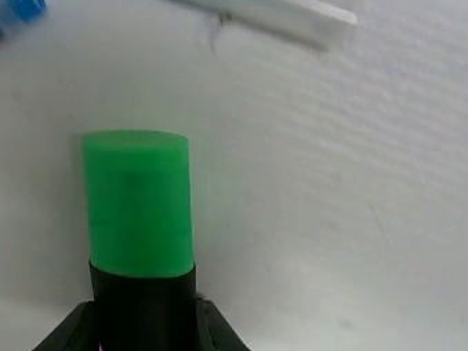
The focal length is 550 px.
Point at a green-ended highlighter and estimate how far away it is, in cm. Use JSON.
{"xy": [135, 169], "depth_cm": 11.8}
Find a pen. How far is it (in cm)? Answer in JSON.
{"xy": [14, 4], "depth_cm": 11.9}
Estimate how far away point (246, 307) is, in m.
0.148
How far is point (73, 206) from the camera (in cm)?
14.2
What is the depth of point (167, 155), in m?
0.119
